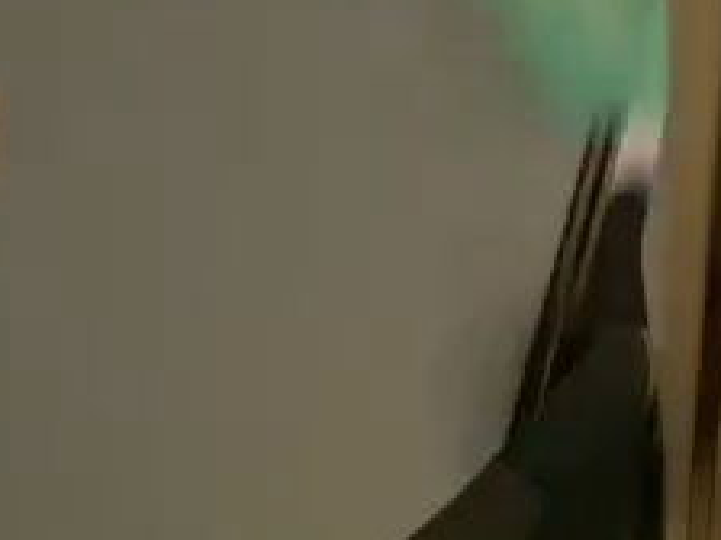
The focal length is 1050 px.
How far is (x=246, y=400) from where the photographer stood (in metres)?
0.342

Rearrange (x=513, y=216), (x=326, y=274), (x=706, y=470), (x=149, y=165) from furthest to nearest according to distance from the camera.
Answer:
(x=513, y=216)
(x=326, y=274)
(x=149, y=165)
(x=706, y=470)

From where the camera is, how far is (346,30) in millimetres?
381

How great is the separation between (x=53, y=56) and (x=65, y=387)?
9.0 centimetres

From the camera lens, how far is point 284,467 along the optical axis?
34.9 cm

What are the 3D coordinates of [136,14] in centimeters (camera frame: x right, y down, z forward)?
(-6.5, -7.6, 32.5)

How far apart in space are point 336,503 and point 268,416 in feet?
0.134

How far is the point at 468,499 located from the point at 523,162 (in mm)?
385

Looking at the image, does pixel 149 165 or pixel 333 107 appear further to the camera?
pixel 333 107

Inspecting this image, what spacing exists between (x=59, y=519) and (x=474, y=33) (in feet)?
0.788

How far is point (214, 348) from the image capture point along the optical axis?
335 mm

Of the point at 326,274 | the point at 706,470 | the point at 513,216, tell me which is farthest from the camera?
the point at 513,216

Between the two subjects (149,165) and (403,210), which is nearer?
(149,165)

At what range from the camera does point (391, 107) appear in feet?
1.291

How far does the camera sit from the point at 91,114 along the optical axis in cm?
31.3

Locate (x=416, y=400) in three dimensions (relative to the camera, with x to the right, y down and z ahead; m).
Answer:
(0.022, 0.047, 0.390)

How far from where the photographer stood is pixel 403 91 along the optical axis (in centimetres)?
39.8

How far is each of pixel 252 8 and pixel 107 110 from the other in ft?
0.213

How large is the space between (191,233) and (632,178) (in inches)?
9.58

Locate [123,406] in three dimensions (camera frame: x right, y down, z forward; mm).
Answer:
(-63, 37, 315)

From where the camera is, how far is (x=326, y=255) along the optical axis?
14.44 inches

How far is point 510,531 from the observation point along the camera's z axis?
0.213 feet
